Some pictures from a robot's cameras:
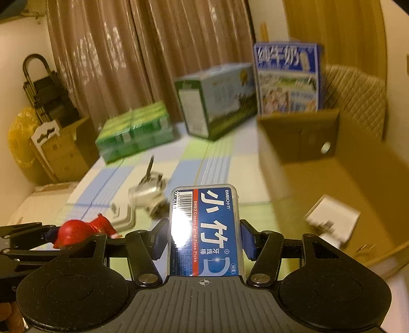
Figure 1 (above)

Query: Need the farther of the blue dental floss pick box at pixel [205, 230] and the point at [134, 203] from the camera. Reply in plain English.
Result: Depth comparison of the blue dental floss pick box at pixel [205, 230] and the point at [134, 203]: the farther is the point at [134, 203].
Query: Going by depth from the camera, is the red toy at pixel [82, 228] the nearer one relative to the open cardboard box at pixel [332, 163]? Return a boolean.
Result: true
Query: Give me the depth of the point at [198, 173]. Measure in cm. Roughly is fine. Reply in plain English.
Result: The camera sees the point at [198, 173] at a depth of 48 cm.
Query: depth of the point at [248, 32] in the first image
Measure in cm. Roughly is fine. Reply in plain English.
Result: The point at [248, 32] in the first image sits 109 cm from the camera.
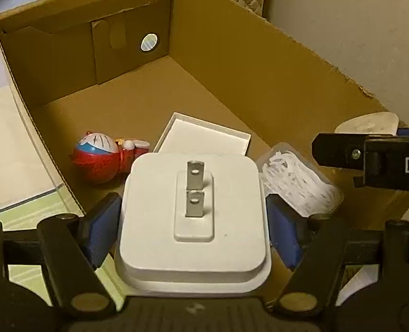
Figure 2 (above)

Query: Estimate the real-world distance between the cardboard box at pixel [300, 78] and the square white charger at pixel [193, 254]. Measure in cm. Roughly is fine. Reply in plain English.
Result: The estimated distance from the square white charger at pixel [193, 254] to the cardboard box at pixel [300, 78] is 22 cm.
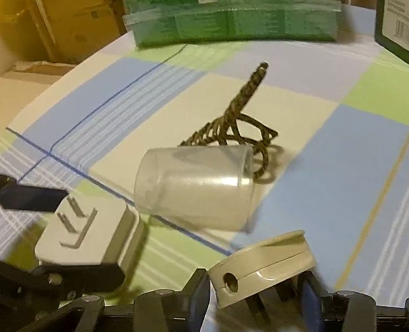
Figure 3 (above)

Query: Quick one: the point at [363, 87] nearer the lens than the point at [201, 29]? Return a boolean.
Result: true
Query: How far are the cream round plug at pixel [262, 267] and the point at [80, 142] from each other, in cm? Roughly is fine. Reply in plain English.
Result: The segment joining the cream round plug at pixel [262, 267] and the point at [80, 142] has a length of 25 cm.
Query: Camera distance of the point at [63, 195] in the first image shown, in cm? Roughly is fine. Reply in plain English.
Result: The estimated depth of the point at [63, 195] in the first image shown from the camera is 105 cm.
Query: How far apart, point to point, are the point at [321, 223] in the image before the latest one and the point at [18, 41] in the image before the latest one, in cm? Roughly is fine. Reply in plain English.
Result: The Euclidean distance from the point at [321, 223] in the image before the latest one to the point at [18, 41] in the image before the latest one measures 32 cm.
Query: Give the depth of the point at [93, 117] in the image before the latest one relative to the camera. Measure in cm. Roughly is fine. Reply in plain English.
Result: The depth at the point at [93, 117] in the image before the latest one is 37 cm.
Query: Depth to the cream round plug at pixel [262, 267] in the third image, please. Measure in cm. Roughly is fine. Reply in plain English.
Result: The z-distance from the camera to the cream round plug at pixel [262, 267] in the third image is 12 cm.
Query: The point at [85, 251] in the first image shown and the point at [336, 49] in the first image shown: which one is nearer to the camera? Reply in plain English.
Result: Measured from the camera, the closer of the point at [85, 251] in the first image shown and the point at [336, 49] in the first image shown is the point at [85, 251] in the first image shown.
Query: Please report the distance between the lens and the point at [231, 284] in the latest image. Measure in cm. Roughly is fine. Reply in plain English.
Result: Along the camera's viewing axis, the point at [231, 284] in the latest image is 13 cm out.
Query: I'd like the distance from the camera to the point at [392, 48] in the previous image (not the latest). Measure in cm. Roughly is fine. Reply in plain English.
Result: The image puts the point at [392, 48] in the previous image (not the latest) at a depth of 67 cm.
